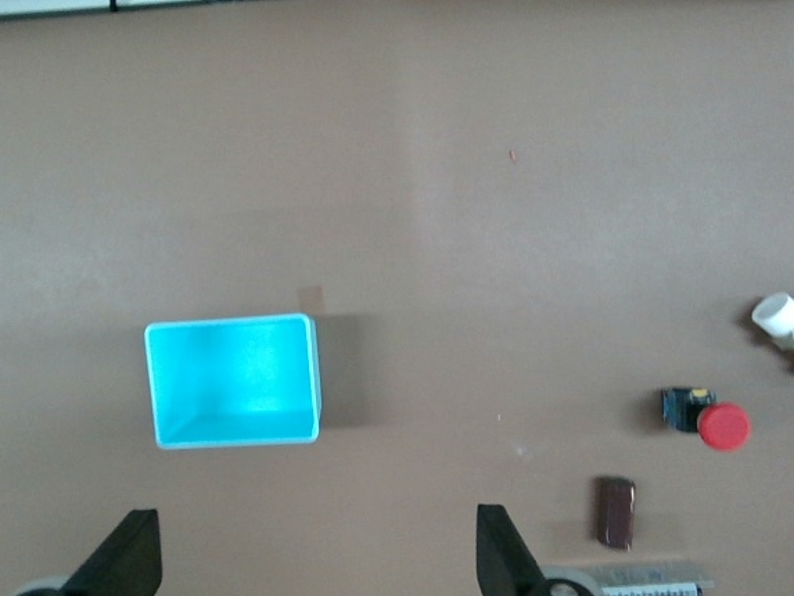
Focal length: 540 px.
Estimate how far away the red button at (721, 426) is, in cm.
42.4
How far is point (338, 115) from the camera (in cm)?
49.9
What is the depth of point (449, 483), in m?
0.521
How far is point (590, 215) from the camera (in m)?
0.490
